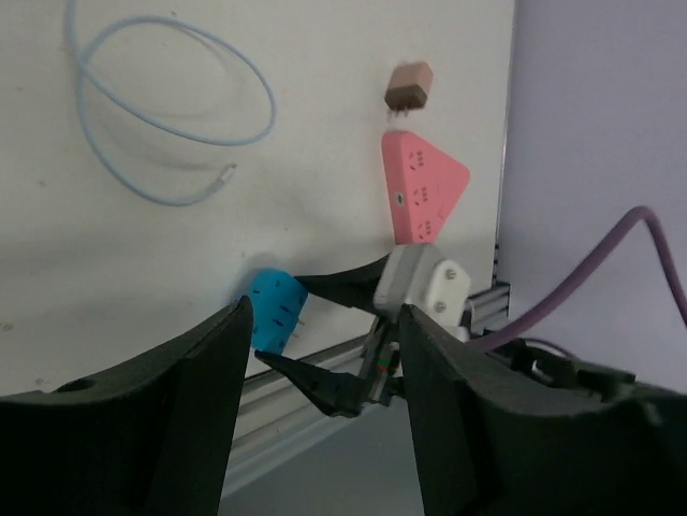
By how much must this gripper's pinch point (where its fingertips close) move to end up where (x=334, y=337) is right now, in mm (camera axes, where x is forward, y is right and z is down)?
(308, -2, 65)

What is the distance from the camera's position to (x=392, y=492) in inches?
23.53

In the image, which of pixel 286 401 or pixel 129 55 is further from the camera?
pixel 286 401

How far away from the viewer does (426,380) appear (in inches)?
3.98

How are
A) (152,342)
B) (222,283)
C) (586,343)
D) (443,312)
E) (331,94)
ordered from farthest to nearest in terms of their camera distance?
(586,343), (331,94), (222,283), (152,342), (443,312)

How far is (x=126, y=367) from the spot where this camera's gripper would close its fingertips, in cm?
7.3

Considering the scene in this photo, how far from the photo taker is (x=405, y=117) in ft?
1.64

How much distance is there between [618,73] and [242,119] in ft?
2.17

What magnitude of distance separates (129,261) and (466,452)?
0.27m

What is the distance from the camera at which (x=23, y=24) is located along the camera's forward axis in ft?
0.74

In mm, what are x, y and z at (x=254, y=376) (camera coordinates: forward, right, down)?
(384, -80, 106)

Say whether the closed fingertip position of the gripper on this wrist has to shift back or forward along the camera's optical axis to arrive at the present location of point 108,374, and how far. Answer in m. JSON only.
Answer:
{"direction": "back", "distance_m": 0.067}

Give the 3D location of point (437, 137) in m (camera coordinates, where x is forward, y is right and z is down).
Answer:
(0.562, 0.128, -0.166)

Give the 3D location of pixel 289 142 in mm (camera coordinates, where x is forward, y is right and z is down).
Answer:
(374, -47, -105)

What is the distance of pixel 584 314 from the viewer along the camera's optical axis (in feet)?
2.46

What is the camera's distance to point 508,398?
0.229ft

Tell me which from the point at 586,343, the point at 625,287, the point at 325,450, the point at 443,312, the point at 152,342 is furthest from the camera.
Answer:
the point at 586,343

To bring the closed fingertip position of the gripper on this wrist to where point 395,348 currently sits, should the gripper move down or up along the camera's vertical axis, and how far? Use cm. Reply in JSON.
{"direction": "down", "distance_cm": 3.7}

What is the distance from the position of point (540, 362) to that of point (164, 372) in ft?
0.96

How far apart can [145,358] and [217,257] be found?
24.9 centimetres

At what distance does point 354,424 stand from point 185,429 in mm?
453

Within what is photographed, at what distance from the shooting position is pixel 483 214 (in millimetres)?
707

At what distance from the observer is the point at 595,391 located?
11.05 inches

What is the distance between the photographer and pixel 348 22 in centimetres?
40.9

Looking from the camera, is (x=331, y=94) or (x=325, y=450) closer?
(x=331, y=94)

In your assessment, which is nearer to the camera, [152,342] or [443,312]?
[443,312]

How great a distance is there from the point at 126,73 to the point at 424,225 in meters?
0.34
